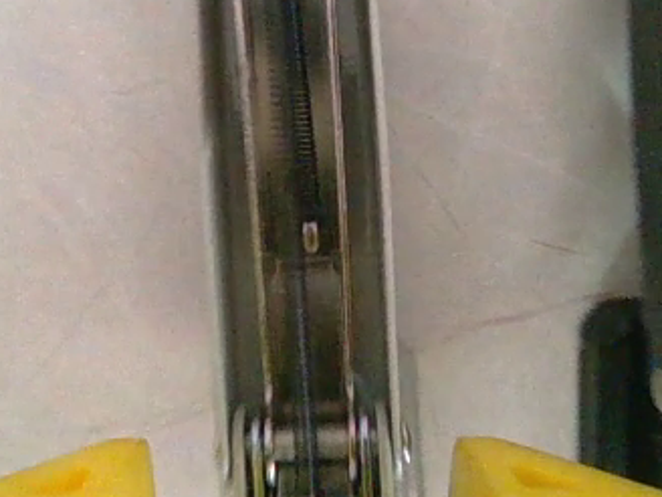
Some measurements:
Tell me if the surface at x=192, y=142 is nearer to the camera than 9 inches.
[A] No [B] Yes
B
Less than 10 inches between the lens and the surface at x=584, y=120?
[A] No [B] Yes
B
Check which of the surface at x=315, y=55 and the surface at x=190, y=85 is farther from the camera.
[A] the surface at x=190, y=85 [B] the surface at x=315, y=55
A
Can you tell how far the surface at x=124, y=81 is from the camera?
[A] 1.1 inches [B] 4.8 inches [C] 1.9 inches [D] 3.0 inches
B
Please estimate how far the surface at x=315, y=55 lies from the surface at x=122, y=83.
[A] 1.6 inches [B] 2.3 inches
A
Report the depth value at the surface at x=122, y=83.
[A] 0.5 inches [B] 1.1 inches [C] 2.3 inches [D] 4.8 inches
D
